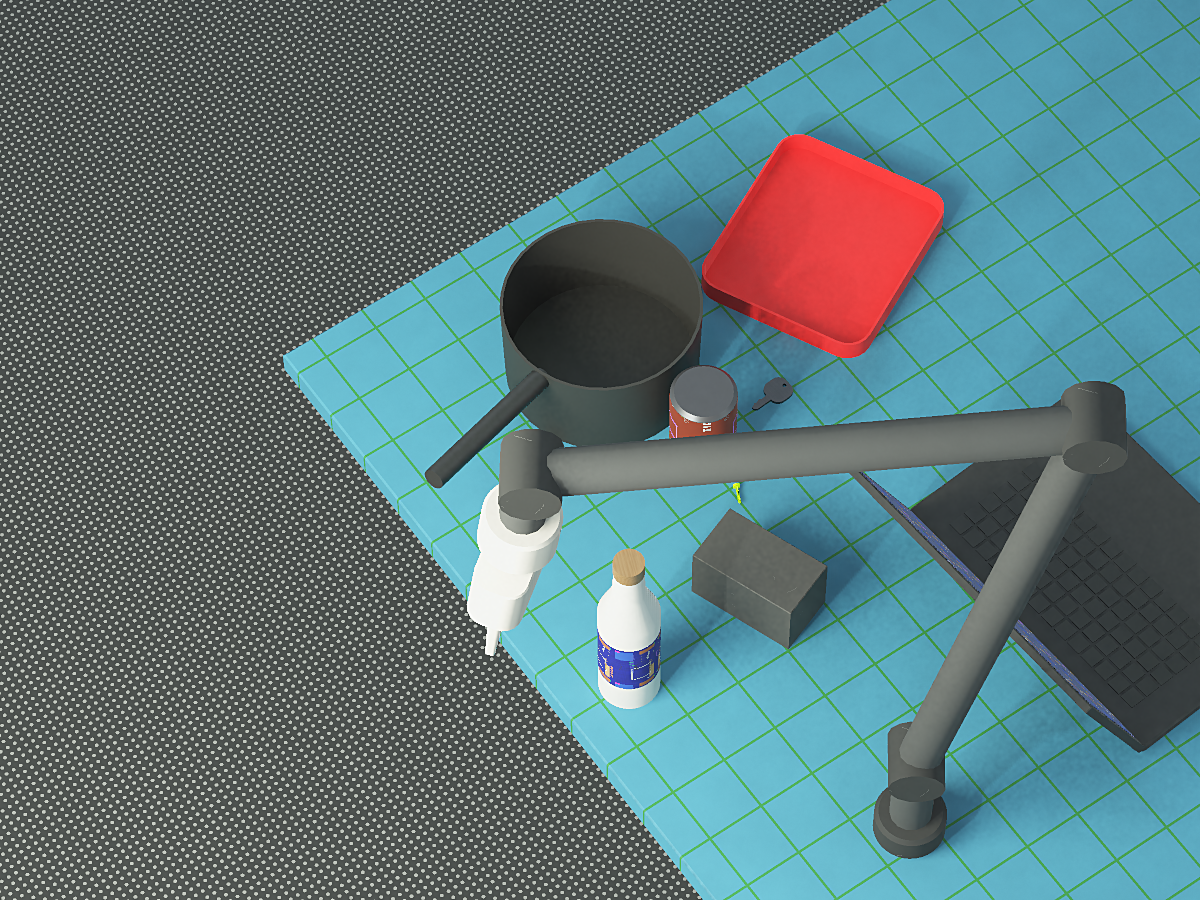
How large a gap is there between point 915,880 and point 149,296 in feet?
5.399

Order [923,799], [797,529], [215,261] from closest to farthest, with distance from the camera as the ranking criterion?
[923,799] → [797,529] → [215,261]

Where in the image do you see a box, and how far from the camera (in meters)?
(759,578), 4.466 meters

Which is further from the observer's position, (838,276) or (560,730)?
(560,730)

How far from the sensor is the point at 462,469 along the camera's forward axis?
461.4cm

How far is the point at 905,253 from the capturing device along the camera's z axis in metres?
4.738

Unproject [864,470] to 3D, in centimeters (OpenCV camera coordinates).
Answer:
(21.5, 1.7, 379.6)

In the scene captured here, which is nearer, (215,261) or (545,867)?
(545,867)

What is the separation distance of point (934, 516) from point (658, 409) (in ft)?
0.953

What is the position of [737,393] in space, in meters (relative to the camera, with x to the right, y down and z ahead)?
(0.133, -0.055, 4.518)

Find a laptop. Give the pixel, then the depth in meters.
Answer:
(1093,586), 4.526 meters

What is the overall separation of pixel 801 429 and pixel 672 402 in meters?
0.721

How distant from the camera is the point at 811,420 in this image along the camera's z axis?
464.1 centimetres

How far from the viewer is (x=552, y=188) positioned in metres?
5.742

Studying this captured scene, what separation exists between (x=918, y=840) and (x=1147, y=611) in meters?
0.345

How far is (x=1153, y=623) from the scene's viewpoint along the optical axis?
14.784 ft

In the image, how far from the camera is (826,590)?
14.898 ft

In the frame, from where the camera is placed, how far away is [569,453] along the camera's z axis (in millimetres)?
3819

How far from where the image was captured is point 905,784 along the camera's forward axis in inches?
168.07
